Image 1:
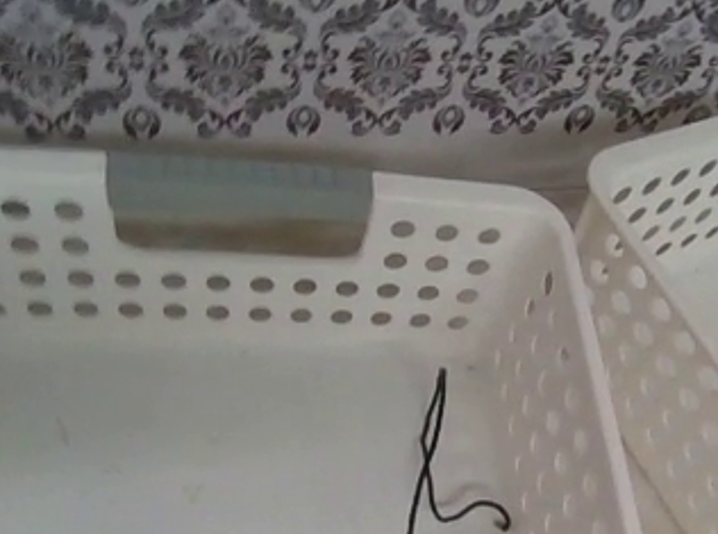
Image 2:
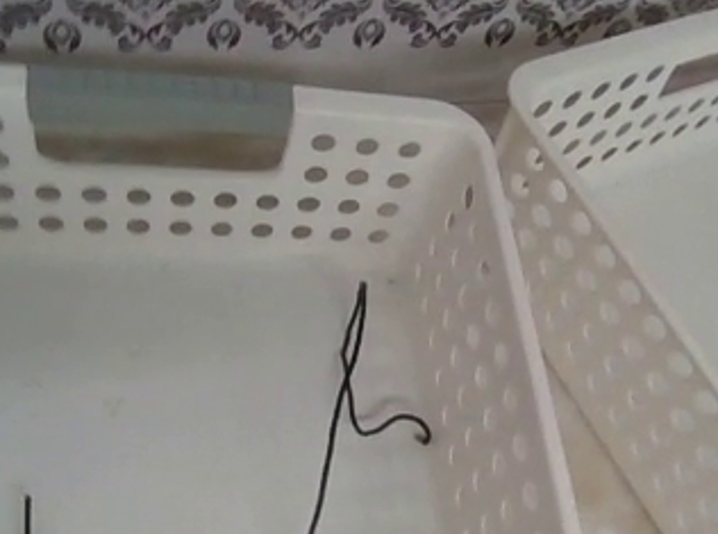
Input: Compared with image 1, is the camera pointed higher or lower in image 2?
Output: lower
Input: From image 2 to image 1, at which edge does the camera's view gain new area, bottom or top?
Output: top
